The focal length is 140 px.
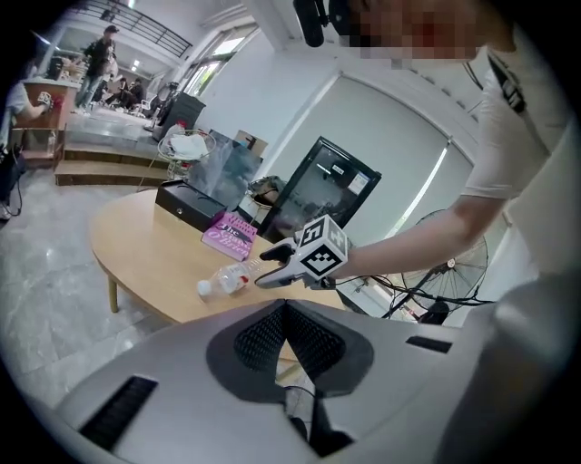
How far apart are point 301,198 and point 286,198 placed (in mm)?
85

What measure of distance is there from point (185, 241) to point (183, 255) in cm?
6.0

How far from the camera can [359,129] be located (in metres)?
1.329

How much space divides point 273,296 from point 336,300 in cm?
35.5

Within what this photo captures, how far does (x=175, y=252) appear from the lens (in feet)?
1.036

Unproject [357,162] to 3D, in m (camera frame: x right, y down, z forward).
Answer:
(0.347, -0.353, 0.605)

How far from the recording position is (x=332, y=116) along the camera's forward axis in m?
1.401

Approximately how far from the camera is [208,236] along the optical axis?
410 mm

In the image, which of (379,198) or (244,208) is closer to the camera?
(379,198)

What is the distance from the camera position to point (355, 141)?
54.13 inches

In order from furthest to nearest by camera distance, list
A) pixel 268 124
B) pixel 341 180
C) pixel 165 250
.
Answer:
pixel 268 124 > pixel 341 180 > pixel 165 250

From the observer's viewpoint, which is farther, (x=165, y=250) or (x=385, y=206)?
(x=385, y=206)

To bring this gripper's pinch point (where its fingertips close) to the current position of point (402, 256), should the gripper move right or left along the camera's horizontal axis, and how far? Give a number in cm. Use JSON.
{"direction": "right", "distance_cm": 20.6}

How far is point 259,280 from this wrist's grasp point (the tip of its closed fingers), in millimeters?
192

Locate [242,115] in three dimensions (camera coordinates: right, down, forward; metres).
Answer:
(-0.660, -1.719, 1.596)

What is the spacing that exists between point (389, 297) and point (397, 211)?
3.591 feet

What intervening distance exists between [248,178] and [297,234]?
1.535 metres

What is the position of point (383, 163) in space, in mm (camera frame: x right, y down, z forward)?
(1110, -808, 1314)

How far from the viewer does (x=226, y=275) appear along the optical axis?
0.309 metres

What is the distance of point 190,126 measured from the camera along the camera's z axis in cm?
153.9

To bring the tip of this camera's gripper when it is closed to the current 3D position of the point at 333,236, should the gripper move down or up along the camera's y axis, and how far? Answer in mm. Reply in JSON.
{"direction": "up", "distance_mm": 46}

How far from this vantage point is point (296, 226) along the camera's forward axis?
0.787 metres

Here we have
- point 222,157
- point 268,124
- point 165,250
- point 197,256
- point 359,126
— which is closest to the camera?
point 165,250

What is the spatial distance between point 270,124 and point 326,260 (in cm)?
194.3

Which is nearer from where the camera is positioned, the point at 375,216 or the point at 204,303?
the point at 204,303

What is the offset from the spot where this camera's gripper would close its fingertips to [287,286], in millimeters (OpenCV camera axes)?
(-11, 149, 381)

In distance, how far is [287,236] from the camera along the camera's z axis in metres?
0.820
